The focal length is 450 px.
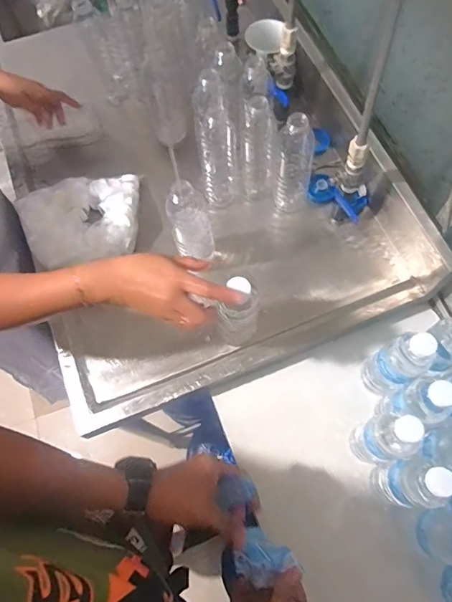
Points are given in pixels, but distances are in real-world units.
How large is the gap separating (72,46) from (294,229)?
0.571 metres

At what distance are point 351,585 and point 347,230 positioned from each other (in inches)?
22.03

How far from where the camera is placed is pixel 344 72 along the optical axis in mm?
881

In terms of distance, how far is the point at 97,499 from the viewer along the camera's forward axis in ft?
1.684

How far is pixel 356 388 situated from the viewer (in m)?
0.754

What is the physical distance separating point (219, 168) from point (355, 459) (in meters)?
0.553

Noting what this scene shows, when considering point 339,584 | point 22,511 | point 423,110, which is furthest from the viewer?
point 423,110

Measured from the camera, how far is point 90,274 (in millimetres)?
547

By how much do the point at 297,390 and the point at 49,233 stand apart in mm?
486

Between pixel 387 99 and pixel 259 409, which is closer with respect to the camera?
pixel 259 409

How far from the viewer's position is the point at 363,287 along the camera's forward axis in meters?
0.788

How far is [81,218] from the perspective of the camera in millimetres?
815

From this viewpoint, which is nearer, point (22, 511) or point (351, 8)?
point (22, 511)

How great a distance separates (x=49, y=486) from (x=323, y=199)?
2.059 feet

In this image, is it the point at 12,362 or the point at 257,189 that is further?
the point at 12,362

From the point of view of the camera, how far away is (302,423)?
0.733m

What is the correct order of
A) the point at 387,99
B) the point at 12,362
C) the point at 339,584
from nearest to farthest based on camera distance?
the point at 339,584
the point at 387,99
the point at 12,362

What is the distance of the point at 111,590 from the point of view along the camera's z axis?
381mm

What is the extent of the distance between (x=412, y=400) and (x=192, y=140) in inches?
23.84

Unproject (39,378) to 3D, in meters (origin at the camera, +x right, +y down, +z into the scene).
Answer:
(-0.487, 0.203, 1.172)

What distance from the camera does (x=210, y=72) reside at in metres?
0.693

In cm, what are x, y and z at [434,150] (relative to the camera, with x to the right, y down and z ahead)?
(33.6, -24.4, 72.5)

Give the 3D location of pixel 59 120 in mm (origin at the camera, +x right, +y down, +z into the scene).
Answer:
(-316, -342, 851)
